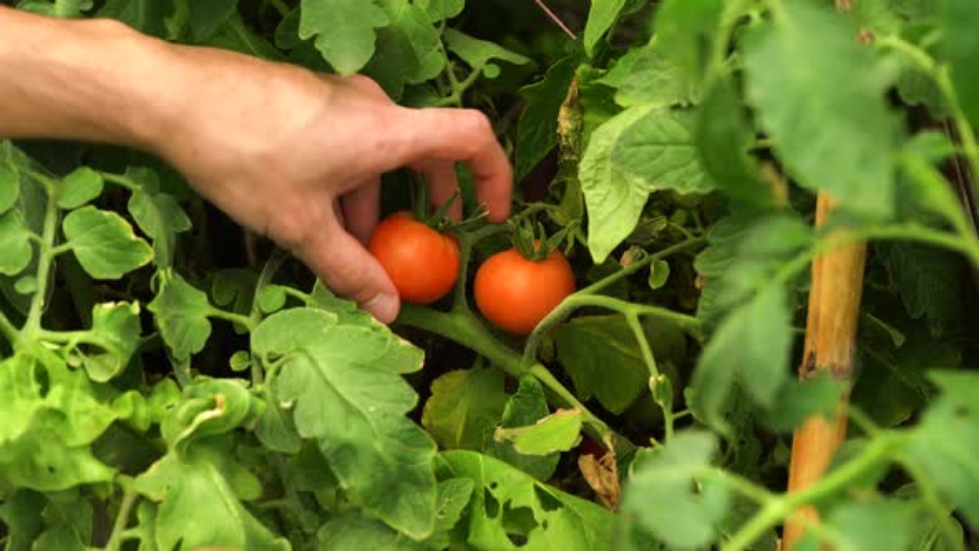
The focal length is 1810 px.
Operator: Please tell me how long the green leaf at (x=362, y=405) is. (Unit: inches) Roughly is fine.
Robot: Roughly 4 in
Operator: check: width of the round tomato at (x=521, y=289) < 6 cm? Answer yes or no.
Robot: Yes
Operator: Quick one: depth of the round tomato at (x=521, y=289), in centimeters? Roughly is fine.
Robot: Roughly 82 cm
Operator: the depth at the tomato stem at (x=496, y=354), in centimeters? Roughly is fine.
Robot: Roughly 84 cm
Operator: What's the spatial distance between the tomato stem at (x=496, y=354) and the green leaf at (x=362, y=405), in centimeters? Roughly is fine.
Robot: Roughly 15 cm
